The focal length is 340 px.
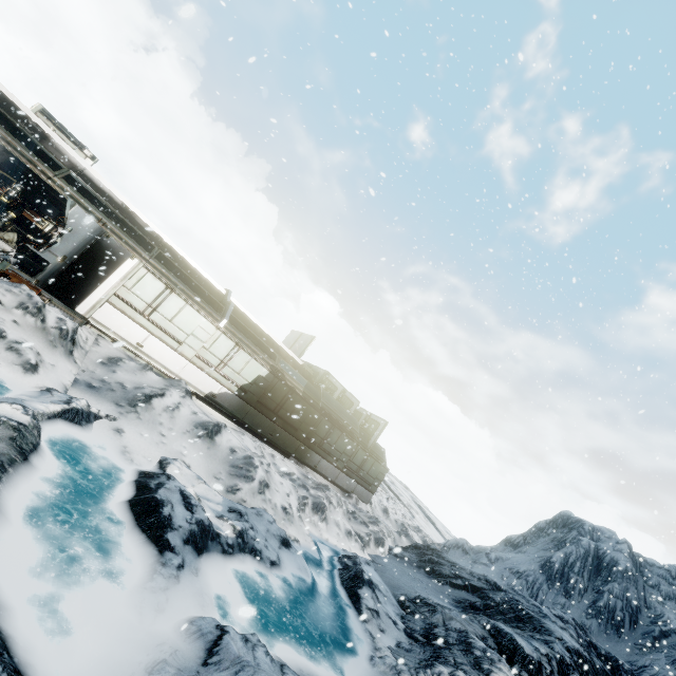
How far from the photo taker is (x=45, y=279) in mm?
10914

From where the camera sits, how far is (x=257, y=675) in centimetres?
386

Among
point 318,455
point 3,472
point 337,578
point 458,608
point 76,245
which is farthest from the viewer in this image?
point 318,455

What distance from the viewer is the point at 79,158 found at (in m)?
13.3

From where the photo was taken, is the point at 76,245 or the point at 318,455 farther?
the point at 318,455

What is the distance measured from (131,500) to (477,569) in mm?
30583

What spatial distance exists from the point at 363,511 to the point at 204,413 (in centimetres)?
1232

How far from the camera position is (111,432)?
7.66 m

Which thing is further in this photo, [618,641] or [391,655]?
[618,641]

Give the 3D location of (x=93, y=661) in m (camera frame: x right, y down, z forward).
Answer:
(-2.32, 3.08, 3.21)

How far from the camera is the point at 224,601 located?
5328 millimetres

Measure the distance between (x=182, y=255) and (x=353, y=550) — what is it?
14881 mm

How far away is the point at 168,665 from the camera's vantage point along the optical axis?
349 centimetres

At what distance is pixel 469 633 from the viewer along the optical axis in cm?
913

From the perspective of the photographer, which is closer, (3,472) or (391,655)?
(3,472)

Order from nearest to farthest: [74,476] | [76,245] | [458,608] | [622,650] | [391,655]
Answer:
[74,476], [391,655], [76,245], [458,608], [622,650]

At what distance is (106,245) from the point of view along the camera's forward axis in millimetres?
11805

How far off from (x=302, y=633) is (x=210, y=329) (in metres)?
10.8

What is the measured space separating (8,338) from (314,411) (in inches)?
498

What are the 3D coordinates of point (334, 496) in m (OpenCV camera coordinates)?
(-0.17, 7.15, 15.20)

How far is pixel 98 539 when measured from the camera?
486 centimetres

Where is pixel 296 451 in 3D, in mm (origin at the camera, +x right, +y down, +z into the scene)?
(-2166, 5895, 17547)

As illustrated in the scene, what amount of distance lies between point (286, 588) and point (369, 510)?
585 inches
